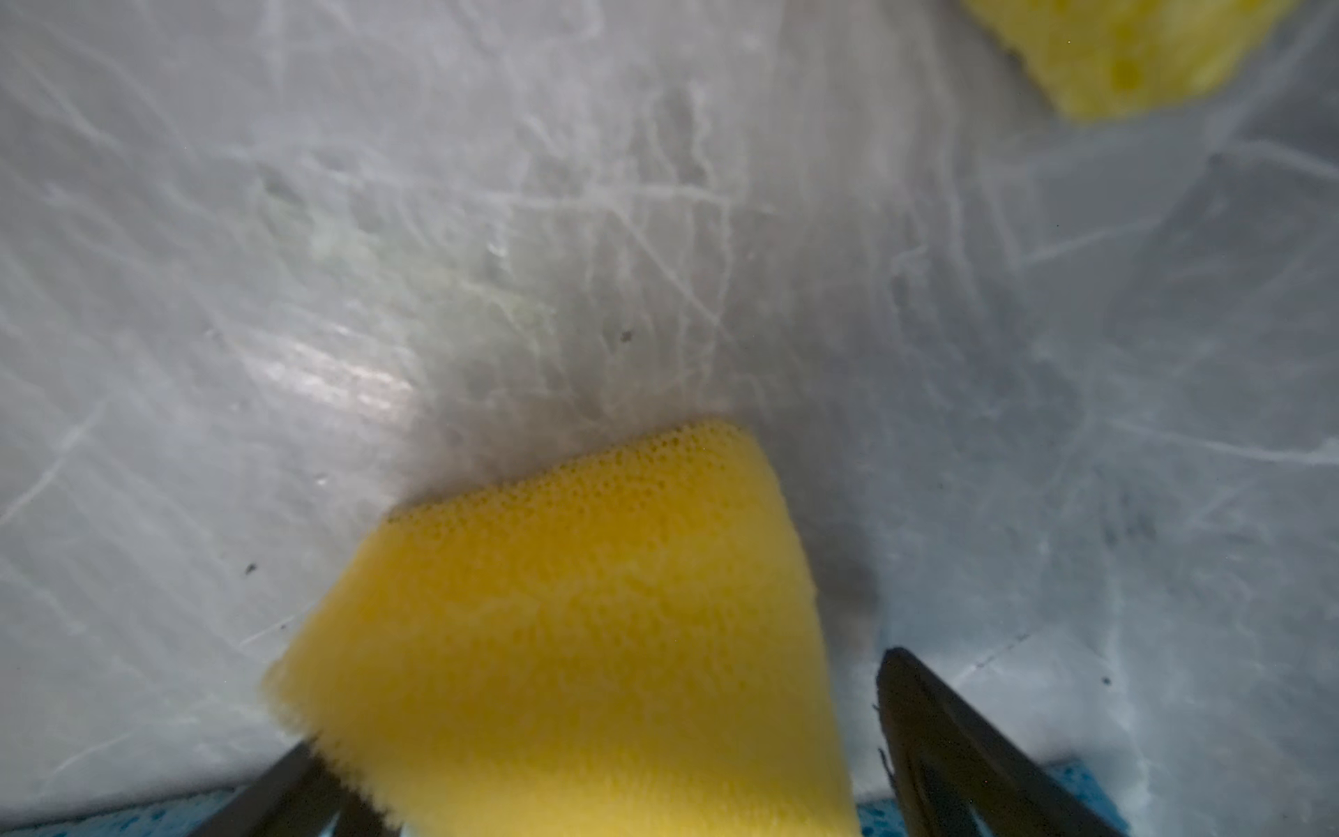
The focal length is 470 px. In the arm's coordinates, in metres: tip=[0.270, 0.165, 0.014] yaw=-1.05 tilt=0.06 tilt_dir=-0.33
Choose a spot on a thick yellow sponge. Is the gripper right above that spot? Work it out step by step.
Thick yellow sponge: pixel (1137, 65)
Spot straight below the gripper: (657, 650)
Offset right in the image ≈ 0.058 m
Offset up in the image ≈ 0.098 m
Image right, in the arm's axes = (cos(yaw), sin(yaw)) = (cos(-1.05), sin(-1.05)) = (0.498, -0.867)
Image up, in the arm's axes = (-sin(yaw), cos(yaw)) = (0.867, 0.498)
Move = offset right × image right + offset up × image up = 0.058 × (0.498, -0.867) + 0.098 × (0.867, 0.498) = (0.114, -0.001) m
Goal = tip + move = (0.270, 0.165) + (0.114, -0.001) = (0.384, 0.164) m
Length of the move = √(0.114² + (-0.001)²) = 0.114 m
Lined up (within 0.02 m)? 0.114 ≥ 0.02, so no
